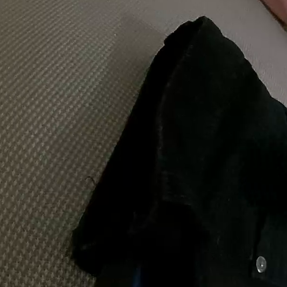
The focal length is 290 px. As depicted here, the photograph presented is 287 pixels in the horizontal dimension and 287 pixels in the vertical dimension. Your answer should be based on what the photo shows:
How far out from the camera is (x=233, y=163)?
15.5cm

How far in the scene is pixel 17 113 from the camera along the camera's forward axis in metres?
0.133

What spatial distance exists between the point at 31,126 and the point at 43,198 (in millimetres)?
36

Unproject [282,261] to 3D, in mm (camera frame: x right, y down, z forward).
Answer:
(87, 73, 157)

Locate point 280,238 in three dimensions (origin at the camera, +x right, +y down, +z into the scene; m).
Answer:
(0.085, 0.059, 0.162)

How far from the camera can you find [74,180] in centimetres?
13.6

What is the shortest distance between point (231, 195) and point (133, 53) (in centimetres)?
11.2

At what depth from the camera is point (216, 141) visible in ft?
0.497

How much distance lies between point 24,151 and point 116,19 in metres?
0.121

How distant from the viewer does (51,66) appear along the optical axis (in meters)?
0.154

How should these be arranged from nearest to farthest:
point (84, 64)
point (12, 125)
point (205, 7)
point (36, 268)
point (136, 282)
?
point (136, 282) → point (36, 268) → point (12, 125) → point (84, 64) → point (205, 7)

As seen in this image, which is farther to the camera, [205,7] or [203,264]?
[205,7]

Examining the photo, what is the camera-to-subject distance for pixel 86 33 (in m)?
0.178

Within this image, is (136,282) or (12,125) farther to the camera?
(12,125)

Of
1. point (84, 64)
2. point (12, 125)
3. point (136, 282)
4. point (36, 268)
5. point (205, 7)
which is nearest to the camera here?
point (136, 282)

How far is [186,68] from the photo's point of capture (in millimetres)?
150

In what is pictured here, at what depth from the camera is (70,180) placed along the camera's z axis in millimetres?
135

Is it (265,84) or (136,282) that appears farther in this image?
(265,84)

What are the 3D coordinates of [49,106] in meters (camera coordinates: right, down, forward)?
(-0.048, -0.019, 0.144)

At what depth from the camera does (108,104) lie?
0.540 ft

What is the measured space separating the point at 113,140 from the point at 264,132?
0.303 feet

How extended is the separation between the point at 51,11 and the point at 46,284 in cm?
15.8

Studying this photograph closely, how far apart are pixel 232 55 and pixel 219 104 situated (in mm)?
38
